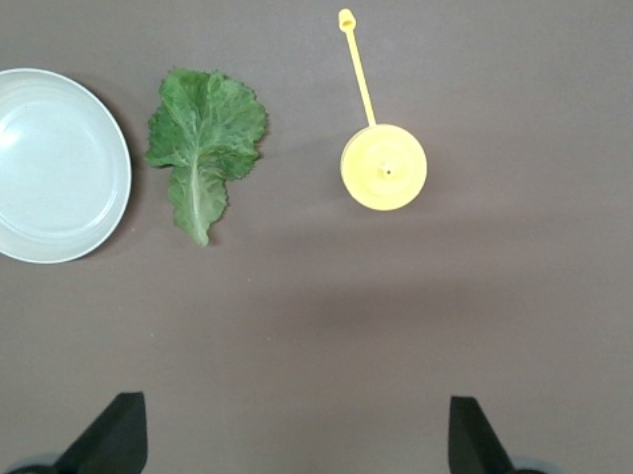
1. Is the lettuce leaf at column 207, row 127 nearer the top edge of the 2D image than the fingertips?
yes
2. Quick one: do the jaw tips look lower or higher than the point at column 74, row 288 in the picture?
lower
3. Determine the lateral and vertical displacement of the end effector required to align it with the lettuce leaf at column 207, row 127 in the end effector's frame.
0.115 m left, then 0.113 m up
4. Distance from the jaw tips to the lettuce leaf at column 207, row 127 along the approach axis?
around 0.371 m
